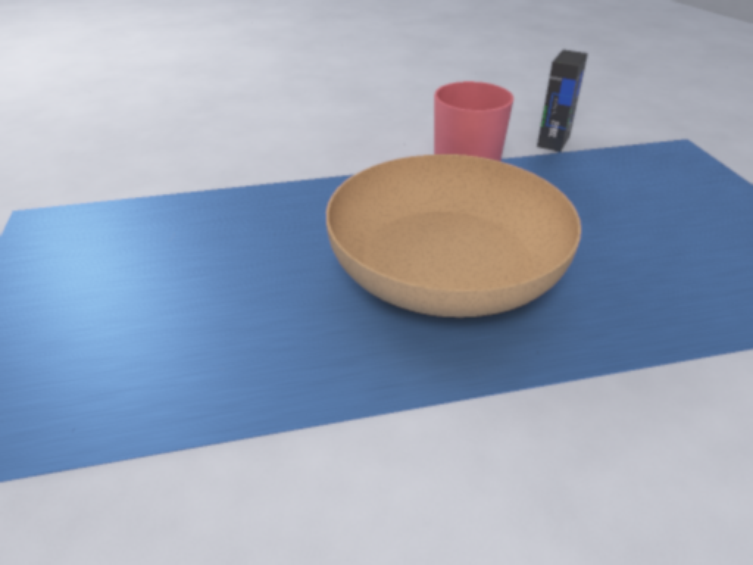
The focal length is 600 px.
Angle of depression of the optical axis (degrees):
39 degrees
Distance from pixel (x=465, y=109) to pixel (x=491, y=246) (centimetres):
9 cm
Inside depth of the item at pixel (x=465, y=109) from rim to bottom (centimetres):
6 cm
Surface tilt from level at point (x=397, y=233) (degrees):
0 degrees
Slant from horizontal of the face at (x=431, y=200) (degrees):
37 degrees
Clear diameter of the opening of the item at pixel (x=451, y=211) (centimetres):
13 cm
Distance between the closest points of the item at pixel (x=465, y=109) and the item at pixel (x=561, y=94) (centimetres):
5 cm
